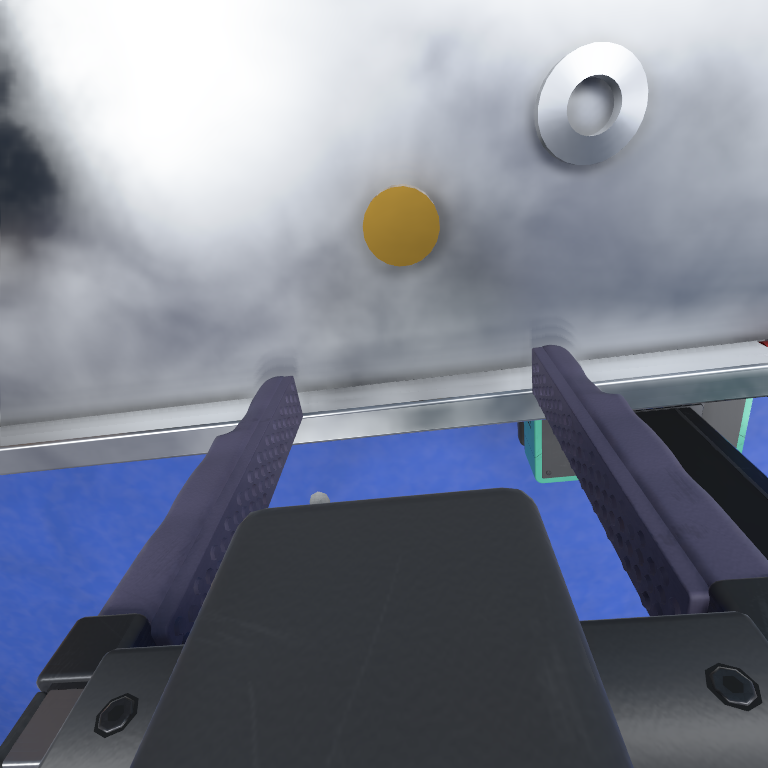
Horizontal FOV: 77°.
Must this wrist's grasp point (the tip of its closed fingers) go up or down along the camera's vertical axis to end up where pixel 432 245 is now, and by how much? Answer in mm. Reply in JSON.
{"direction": "up", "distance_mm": 51}

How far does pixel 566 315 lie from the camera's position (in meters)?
0.20

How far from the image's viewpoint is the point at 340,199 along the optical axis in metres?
0.18

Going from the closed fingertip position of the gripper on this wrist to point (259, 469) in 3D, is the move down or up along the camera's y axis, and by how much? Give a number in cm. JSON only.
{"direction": "down", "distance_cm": 2.2}

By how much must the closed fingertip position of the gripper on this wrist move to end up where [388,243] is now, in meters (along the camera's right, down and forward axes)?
(-0.008, -0.051, 0.010)

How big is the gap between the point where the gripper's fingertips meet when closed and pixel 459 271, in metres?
0.06

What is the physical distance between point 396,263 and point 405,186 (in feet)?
0.09

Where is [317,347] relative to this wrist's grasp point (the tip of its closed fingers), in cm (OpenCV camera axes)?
(-3.9, -1.6, 4.2)

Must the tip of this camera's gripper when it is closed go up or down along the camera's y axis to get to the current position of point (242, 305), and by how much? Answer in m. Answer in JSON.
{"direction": "up", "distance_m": 0.033}

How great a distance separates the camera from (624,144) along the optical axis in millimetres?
167

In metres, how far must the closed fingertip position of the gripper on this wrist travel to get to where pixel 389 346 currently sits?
0.04

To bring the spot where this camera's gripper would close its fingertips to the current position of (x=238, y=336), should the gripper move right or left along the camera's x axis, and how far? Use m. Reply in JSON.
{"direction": "left", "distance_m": 0.073}

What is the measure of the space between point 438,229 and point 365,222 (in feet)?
0.09

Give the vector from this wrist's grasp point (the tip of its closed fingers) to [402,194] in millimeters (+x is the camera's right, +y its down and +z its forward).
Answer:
(-3, -67, 2)

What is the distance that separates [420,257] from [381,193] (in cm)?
2.6

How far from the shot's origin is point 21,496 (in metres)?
1.38

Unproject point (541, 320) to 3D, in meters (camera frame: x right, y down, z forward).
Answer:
(0.065, -0.026, 0.201)

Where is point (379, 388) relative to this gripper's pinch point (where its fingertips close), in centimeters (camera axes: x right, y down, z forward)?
(-1.2, 0.2, 4.2)

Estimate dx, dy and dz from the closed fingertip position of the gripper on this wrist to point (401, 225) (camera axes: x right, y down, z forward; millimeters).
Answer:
(-4, -57, 7)

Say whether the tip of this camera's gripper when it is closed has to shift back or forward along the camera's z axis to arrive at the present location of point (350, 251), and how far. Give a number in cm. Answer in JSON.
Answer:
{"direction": "forward", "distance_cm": 2.3}
